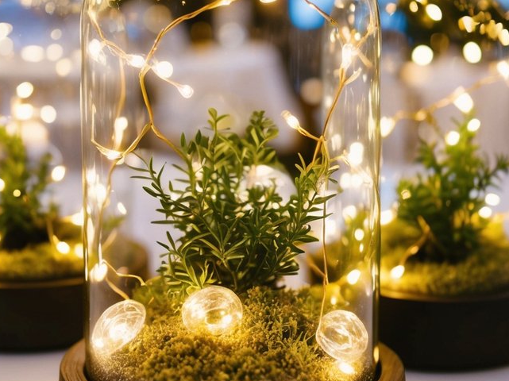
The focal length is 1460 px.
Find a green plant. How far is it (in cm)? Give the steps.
Pixel: (234, 209)
Edge pixels: (168, 290), (276, 130)
Apparent span = √((276 − 168)² + (290 − 130)²) = 193 px
Physical span ≈ 8.2 cm
Distance = focal length × physical span ÷ apparent span = 1460 × 8.2 ÷ 193 = 62.0 cm
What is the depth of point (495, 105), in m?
0.826
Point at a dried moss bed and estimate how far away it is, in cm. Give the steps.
Pixel: (230, 360)
Edge pixels: (89, 366), (369, 368)
Apparent span = √((369 − 89)² + (368 − 366)²) = 280 px
Physical span ≈ 11.4 cm
Distance = focal length × physical span ÷ apparent span = 1460 × 11.4 ÷ 280 = 59.4 cm
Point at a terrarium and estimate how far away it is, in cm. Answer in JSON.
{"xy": [229, 204], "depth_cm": 62.7}
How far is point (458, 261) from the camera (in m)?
0.747
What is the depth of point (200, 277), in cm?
61.2
